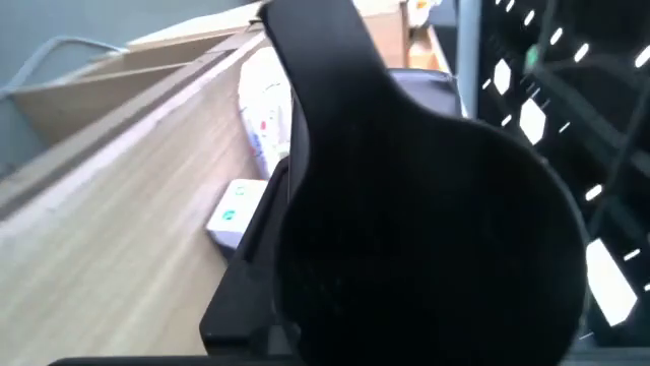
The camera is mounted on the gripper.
Query: In this picture, how far from the camera is the surface at (63, 233)?
a: 113 mm b: 236 mm c: 163 mm d: 342 mm
Result: b
Query: Give an estimate of the distance between the surface at (17, 305) and the surface at (111, 39).
a: 1684 mm b: 838 mm c: 591 mm d: 1188 mm
Result: d
Query: Estimate the camera's range to the surface at (22, 33).
a: 545 mm b: 1335 mm c: 853 mm
Result: c
Query: Is the surface at (111, 39) less than 2000 mm away from where the picture was taken?
a: No b: Yes
Result: b
Query: How much farther than the surface at (157, 174) is the surface at (78, 21) from the camera?
a: 669 mm b: 2042 mm c: 1169 mm d: 3567 mm
Result: a
Query: Which is nearer to us in this shot, the surface at (73, 119) or the surface at (17, 305)?
a: the surface at (17, 305) b: the surface at (73, 119)
Result: a
Query: What's the 3D distance the surface at (22, 33) to the surface at (157, 174)?
a: 8559 mm b: 884 mm c: 4016 mm d: 1885 mm
Result: b
